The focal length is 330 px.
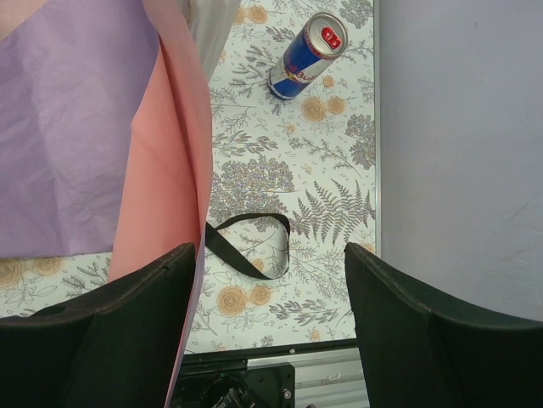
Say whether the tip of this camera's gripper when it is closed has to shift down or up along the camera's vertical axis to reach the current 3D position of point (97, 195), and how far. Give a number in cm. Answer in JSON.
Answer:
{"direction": "up", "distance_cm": 3.3}

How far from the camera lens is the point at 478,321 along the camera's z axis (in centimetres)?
6.3

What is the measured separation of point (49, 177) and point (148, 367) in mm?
364

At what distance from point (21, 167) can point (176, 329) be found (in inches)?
13.59

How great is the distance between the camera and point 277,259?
468mm

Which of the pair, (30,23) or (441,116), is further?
(441,116)

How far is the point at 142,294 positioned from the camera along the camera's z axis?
9.0cm

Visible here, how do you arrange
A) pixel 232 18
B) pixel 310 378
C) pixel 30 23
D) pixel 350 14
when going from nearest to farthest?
pixel 232 18, pixel 30 23, pixel 310 378, pixel 350 14

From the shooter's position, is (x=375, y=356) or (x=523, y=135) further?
(x=523, y=135)

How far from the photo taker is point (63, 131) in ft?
1.24

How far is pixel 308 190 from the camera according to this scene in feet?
1.62

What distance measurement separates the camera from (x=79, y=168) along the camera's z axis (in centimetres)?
38.9

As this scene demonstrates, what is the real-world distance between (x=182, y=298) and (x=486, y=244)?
0.40m

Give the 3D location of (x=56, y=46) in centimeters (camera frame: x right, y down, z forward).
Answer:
(-22.8, -17.1, 34.9)

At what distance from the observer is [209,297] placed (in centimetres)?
43.2

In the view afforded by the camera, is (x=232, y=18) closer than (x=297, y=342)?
Yes

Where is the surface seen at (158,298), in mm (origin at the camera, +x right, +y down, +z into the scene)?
(-35, 28, 101)

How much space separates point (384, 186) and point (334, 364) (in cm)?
29.1

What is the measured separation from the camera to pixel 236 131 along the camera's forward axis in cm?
46.2

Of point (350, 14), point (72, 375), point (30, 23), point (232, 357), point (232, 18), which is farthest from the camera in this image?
point (350, 14)

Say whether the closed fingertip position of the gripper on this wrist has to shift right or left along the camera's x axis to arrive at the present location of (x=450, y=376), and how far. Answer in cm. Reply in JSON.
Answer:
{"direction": "right", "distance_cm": 3.5}

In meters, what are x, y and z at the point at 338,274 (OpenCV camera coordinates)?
(0.099, 0.099, 0.499)

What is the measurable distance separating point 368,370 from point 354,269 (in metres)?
0.04

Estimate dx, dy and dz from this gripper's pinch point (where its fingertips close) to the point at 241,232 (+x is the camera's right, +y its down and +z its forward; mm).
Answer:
(-40, 14, 304)

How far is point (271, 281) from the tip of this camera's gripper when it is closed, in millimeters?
325

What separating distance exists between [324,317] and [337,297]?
0.03m

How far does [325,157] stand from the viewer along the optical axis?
50.7cm
